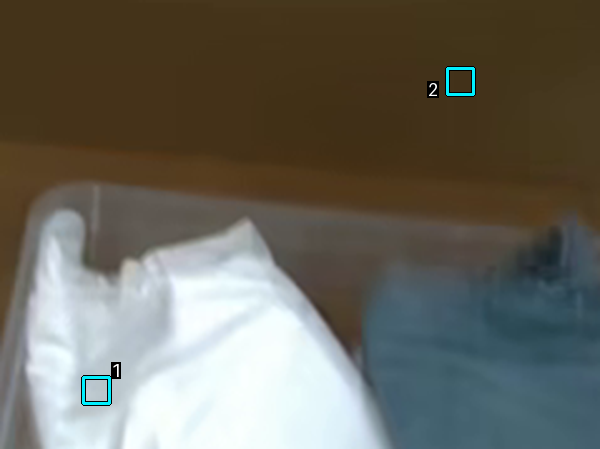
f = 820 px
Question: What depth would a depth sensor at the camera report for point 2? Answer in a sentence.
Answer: Looking through the camera, point 2 is about 24.5 in away.

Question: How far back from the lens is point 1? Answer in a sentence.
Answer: The camera is separated from point 1 by 13.9 in.

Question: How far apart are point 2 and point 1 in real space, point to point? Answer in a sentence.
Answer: In the real scene, point 2 and point 1 are separated by 15.3 in, point to point.

